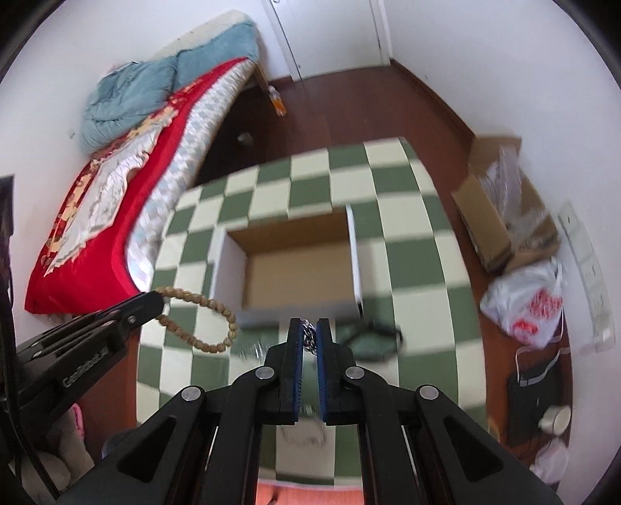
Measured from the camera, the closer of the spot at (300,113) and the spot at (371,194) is the spot at (371,194).
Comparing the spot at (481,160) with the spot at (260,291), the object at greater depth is the spot at (481,160).
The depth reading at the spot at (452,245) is 0.299 m.
